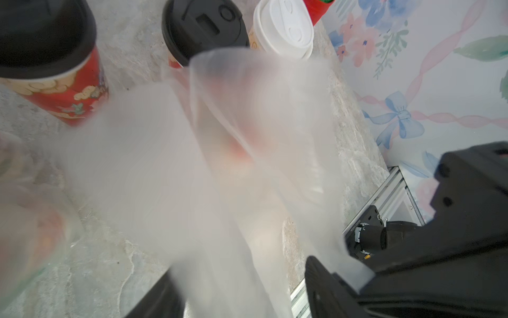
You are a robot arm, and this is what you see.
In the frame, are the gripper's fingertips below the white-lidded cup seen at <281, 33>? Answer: yes
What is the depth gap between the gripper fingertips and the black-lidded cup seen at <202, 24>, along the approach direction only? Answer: 0.141 metres
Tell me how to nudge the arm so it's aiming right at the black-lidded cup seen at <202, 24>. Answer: left by 0.045 metres, then up by 0.120 metres
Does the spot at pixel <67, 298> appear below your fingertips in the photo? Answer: yes
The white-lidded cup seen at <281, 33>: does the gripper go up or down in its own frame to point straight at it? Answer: up
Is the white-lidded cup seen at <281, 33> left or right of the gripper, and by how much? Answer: right by 0.037 metres
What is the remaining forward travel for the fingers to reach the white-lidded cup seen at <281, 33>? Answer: 0.189 metres
